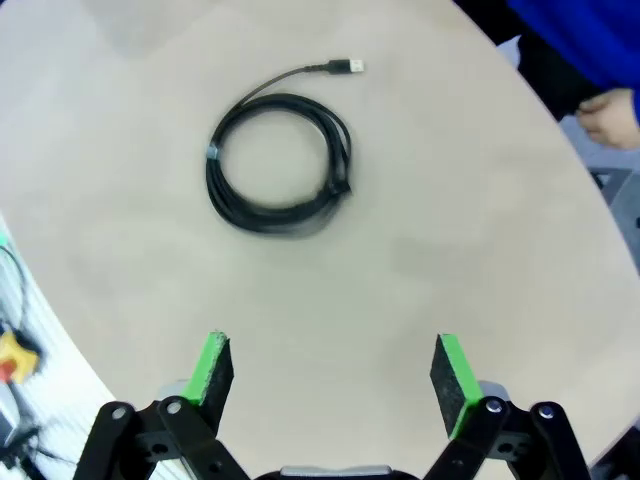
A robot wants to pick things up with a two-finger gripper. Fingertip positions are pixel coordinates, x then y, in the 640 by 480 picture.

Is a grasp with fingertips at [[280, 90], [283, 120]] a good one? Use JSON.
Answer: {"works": true}

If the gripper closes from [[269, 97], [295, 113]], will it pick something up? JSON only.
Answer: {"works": false, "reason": "too_narrow"}

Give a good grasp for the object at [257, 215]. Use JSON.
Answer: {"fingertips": [[299, 138], [304, 81]]}

